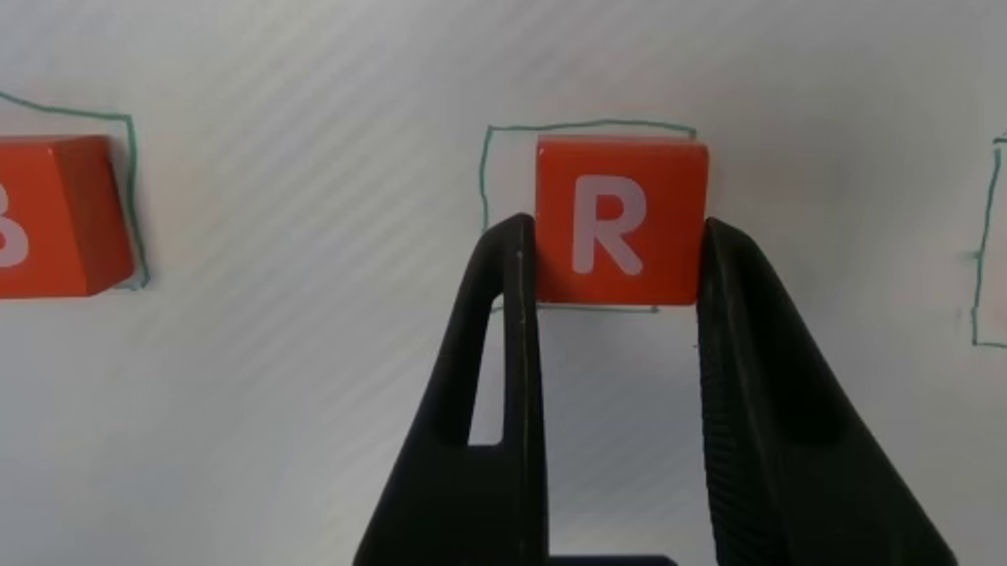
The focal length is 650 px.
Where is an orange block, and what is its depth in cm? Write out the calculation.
Position in the image: (27, 225)
Edge pixels: (30, 137), (30, 296)
Span in the image = 296 − 137 = 159 px
Real span ≈ 3.0 cm
Distance from the camera = focal length × real span / span in the image = 650 × 3.0 / 159 = 12.3 cm
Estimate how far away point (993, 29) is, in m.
0.128
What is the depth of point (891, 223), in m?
0.139
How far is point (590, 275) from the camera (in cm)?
12.1
